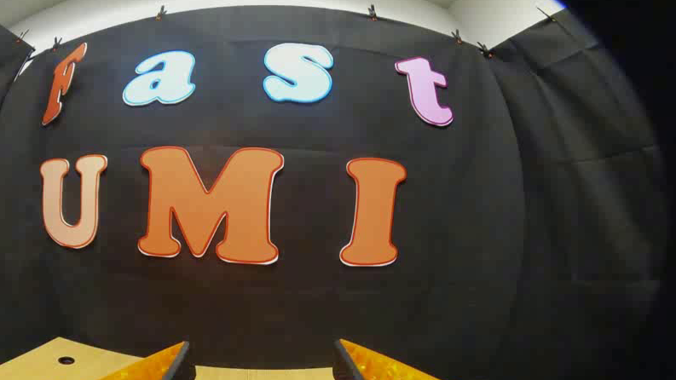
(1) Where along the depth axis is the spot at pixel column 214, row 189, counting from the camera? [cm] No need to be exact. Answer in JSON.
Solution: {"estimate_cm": 59}
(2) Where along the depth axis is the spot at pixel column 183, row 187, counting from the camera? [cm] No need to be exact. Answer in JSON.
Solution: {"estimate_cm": 58}
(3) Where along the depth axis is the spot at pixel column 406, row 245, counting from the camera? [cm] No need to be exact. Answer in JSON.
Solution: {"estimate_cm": 73}
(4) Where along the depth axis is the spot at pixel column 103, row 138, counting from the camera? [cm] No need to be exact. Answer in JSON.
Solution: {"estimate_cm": 52}
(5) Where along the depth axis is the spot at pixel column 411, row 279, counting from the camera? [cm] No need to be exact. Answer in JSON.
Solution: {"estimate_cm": 73}
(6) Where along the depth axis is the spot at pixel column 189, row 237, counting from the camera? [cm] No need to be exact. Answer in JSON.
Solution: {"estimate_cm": 57}
